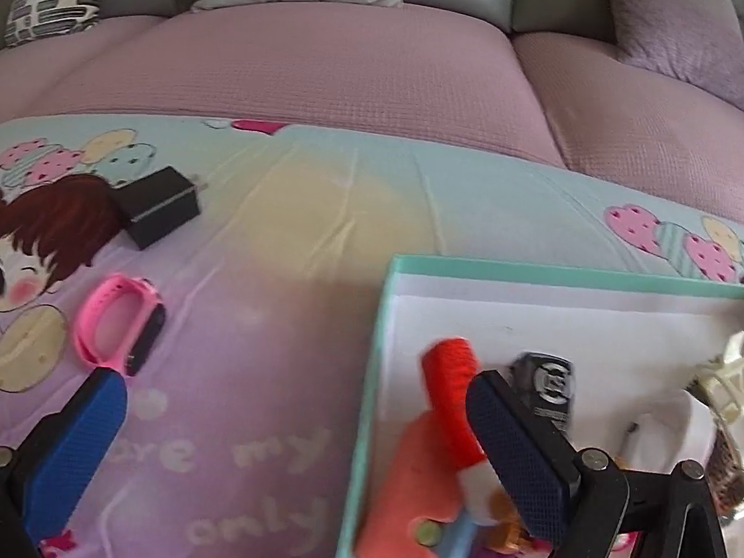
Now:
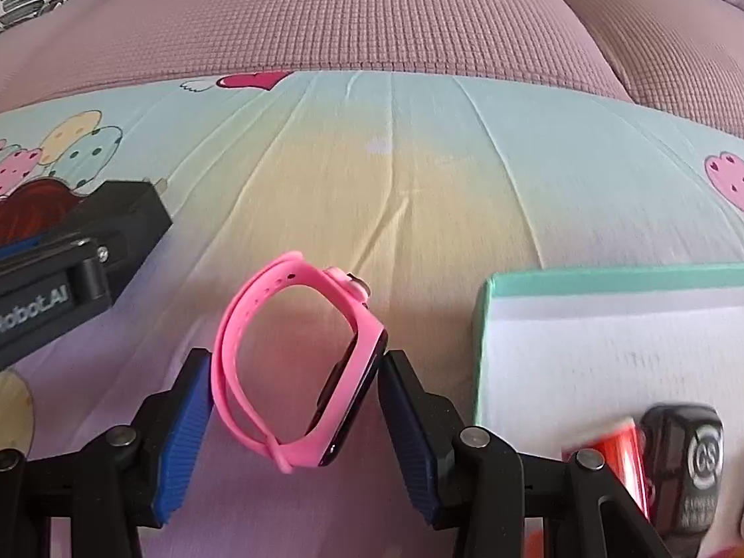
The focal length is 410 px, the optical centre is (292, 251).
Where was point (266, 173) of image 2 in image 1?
[263, 191]
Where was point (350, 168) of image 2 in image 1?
[321, 194]
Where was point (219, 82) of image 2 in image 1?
[233, 124]
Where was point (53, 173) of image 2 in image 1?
[95, 171]
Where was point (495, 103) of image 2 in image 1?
[435, 160]
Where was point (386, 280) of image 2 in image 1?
[333, 265]
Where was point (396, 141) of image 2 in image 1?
[356, 180]
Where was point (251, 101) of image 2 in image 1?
[256, 141]
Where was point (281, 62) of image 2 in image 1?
[283, 114]
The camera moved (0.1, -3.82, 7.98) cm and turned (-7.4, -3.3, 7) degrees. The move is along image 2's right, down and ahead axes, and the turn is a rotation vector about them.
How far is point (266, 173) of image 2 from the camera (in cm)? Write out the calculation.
In image 1: (263, 191)
Lens distortion: small
With the camera's turn undone = (263, 191) rotated by (7.4, 3.3, -7) degrees = (276, 139)
Disparity in y = 139 - 173 = -34 px
Pixels from centre = 139 - 251 = -112 px
Depth = (focal length · move down - pixels from centre · move ahead) / disparity = (410 · (-3.82) - (-112) · 7.98) / (-34) = (-1566.2 - (-893.76)) / (-34) = -672.44 / (-34) = 19.8 cm
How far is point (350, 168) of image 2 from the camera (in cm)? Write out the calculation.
In image 1: (321, 194)
Lens distortion: small
With the camera's turn undone = (321, 194) rotated by (7.4, 3.3, -7) degrees = (335, 134)
Disparity in y = 134 - 168 = -34 px
Pixels from centre = 134 - 251 = -117 px
Depth = (focal length · move down - pixels from centre · move ahead) / disparity = (410 · (-3.82) - (-117) · 7.98) / (-34) = (-1566.2 - (-933.66)) / (-34) = -632.54 / (-34) = 18.6 cm
